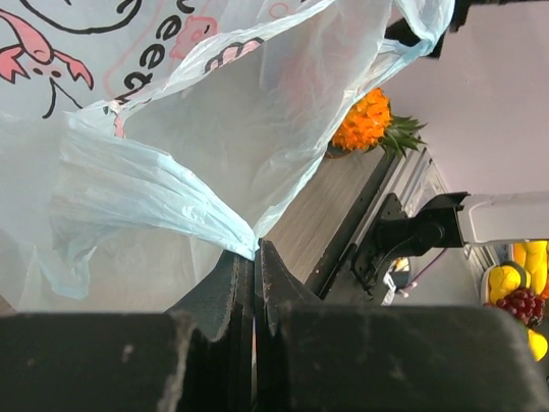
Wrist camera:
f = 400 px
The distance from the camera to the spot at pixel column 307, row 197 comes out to 582 millimetres.
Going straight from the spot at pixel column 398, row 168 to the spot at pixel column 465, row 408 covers 799 millimetres.
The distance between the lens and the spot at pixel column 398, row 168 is 791 millimetres.
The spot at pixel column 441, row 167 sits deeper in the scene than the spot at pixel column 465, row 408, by 876 millimetres.
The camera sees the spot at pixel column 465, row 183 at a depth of 899 millimetres.
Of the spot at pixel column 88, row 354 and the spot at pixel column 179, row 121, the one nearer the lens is the spot at pixel column 88, row 354.
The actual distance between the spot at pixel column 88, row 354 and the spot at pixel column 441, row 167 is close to 963 millimetres.
